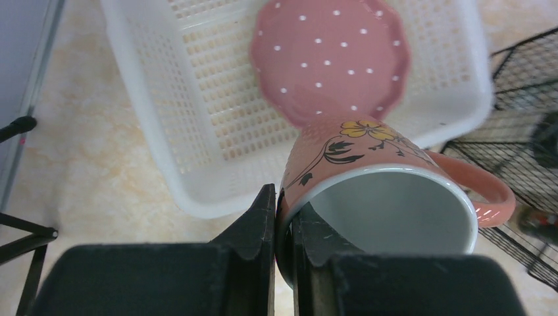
> How far is the surface at (365, 197) from the surface at (191, 27), in centimeters? Just the number.
31.5
> Let me know the depth of the surface at (397, 58). In centimeters, please. Just the number.
35.3
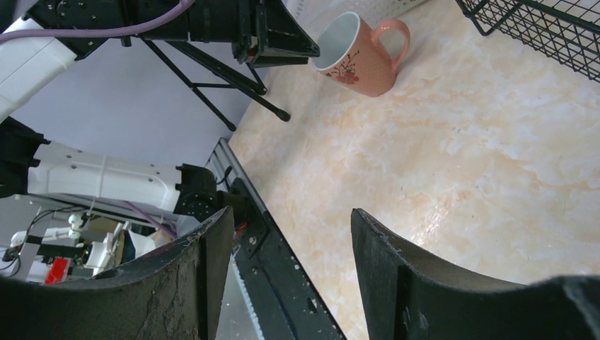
> How far is the surface at (456, 64) from the surface at (162, 47), in centimeters? Just the number.
54.6
> Let me know the depth of the surface at (188, 276). In centimeters, please. Just the number.
8.5
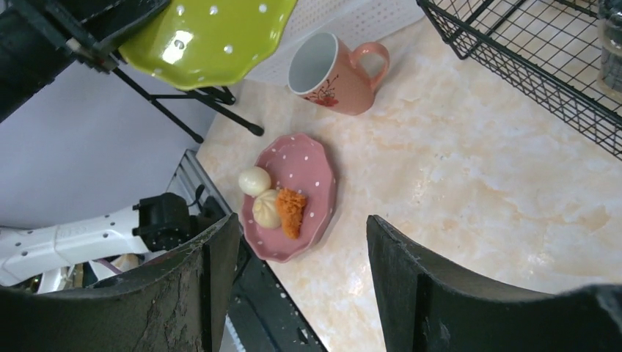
> How far is the surface at (372, 314) from the surface at (32, 60), in centimeters? Just the number.
41.1
> Let me know the depth of the surface at (458, 74). In centimeters, please. Just the number.
35.5
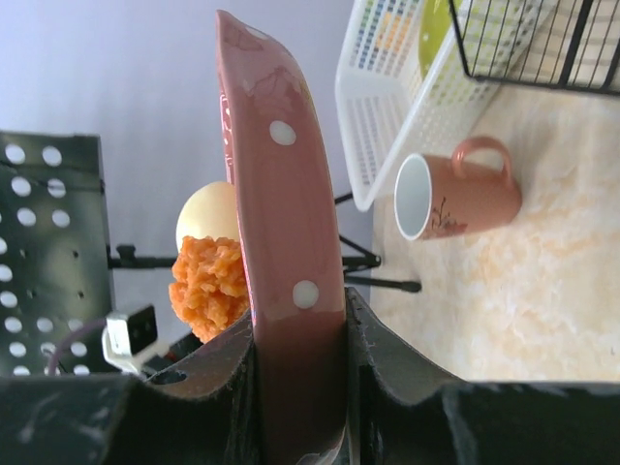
> How far is the surface at (155, 343) from the surface at (586, 357), in centimeters? Just the number.
39.1
> Let me know the depth of the surface at (210, 94). In centimeters, please. Just the number.
76.5
